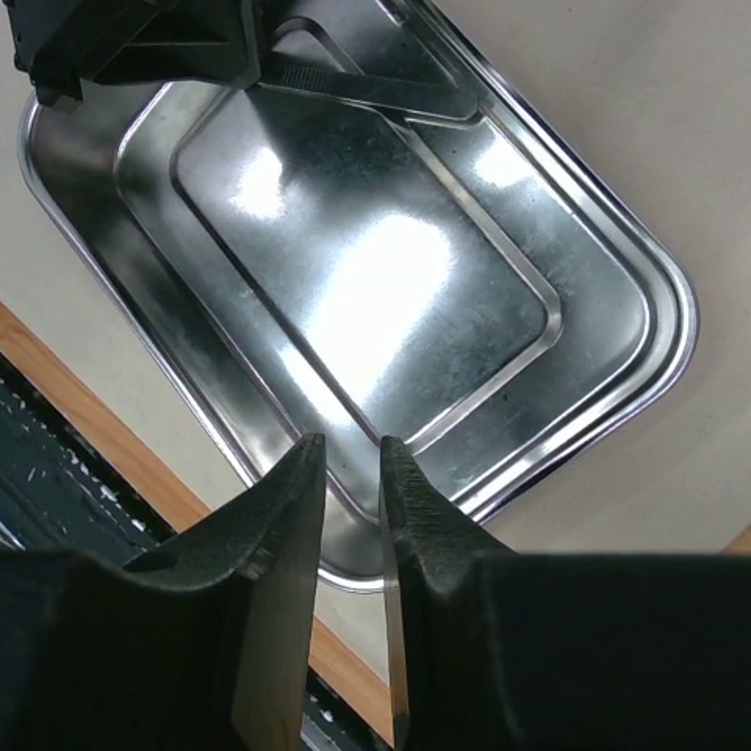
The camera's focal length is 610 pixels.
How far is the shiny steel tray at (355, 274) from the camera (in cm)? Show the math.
Actual size ≈ 16.8 cm
Opposite edges: (171, 377), (532, 113)
Apparent size = √((532 - 171)² + (377 - 113)²) = 447 px
Distance = focal length · actual size / apparent size = 610 · 16.8 / 447 = 22.9 cm
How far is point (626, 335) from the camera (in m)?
0.218
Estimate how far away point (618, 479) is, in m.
0.225
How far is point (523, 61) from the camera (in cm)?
22.2
